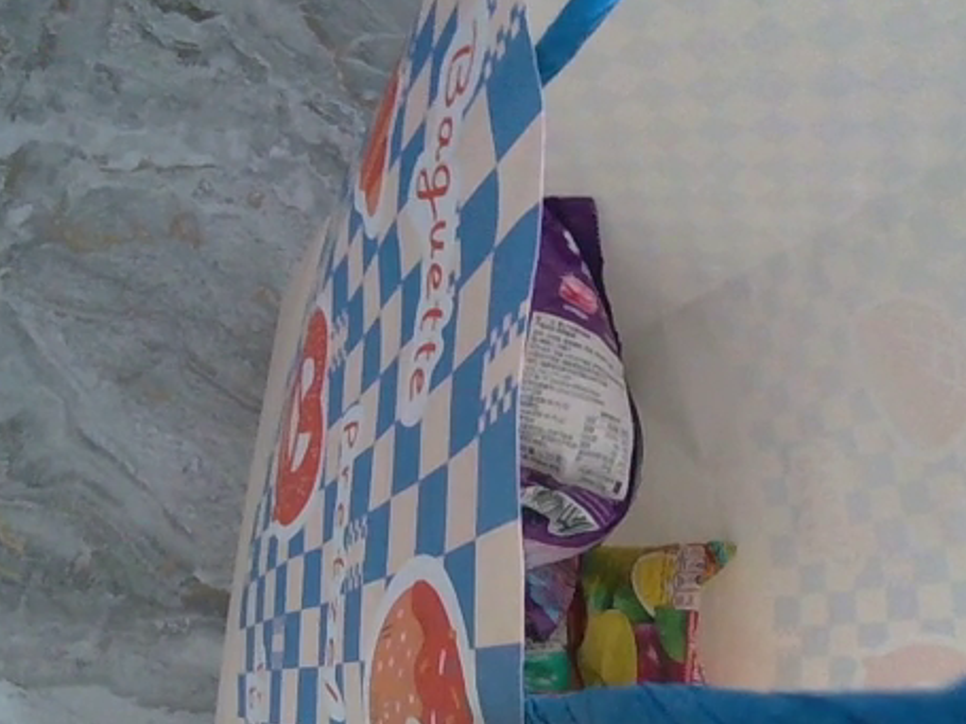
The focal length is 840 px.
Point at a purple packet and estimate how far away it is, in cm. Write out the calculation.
Location: (578, 419)
Edges: (580, 198), (580, 553)
Apparent size = 553 - 198 = 355 px
True size ≈ 12.6 cm
Depth = focal length · true size / apparent size = 840 · 12.6 / 355 = 29.8 cm
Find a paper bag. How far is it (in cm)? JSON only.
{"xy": [899, 192], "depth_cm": 25.3}
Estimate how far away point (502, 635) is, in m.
0.086
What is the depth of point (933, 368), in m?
0.262
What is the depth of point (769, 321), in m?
0.314
